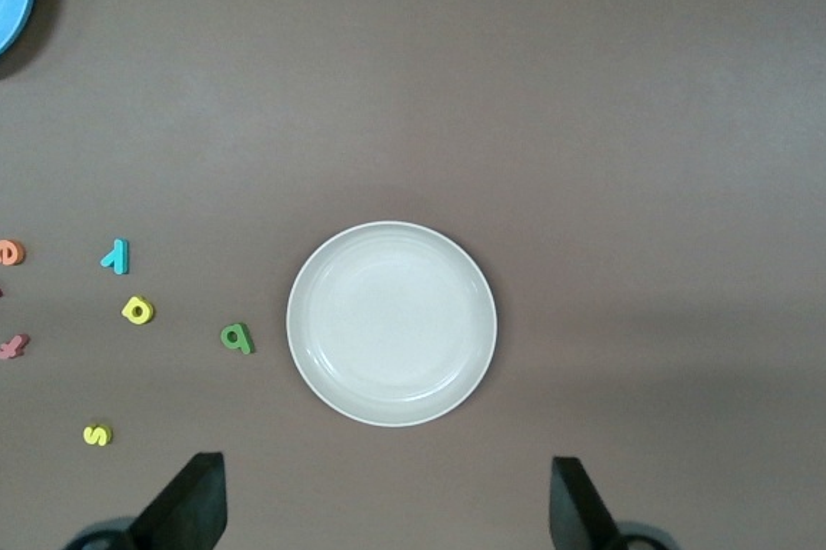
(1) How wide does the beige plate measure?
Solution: 199 mm or so.
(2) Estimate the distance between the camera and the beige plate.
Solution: The beige plate sits about 541 mm away.
